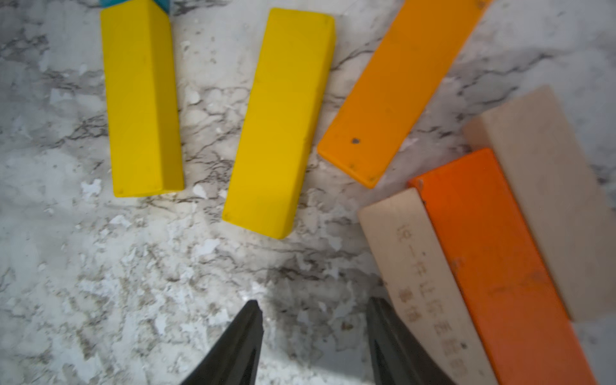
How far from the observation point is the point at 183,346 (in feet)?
0.381

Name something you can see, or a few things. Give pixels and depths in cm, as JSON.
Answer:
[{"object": "placed yellow neck bar", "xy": [140, 100], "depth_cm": 10.6}, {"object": "orange block", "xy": [500, 266], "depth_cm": 7.8}, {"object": "loose yellow bar", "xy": [280, 123], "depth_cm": 9.6}, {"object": "plain-wood block", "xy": [419, 283], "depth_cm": 8.2}]

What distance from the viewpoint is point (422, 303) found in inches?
3.22

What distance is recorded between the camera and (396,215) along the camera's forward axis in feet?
0.280

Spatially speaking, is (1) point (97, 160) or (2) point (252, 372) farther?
(1) point (97, 160)

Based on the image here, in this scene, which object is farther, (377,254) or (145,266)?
(145,266)

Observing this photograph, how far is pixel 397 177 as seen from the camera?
0.327 ft

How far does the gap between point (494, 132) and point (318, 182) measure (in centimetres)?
7.2

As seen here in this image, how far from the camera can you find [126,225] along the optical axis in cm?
12.4

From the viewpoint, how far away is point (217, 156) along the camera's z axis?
11.5 centimetres

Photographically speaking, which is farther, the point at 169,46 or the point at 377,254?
the point at 169,46

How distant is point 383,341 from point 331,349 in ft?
0.144

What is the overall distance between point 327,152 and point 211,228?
7.2 centimetres

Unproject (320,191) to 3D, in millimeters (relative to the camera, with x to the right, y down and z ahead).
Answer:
(5, 0, 106)

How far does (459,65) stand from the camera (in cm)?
9.5

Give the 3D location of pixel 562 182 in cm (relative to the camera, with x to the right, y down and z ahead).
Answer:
(9.2, -0.3, 7.8)

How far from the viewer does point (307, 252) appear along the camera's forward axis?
106mm
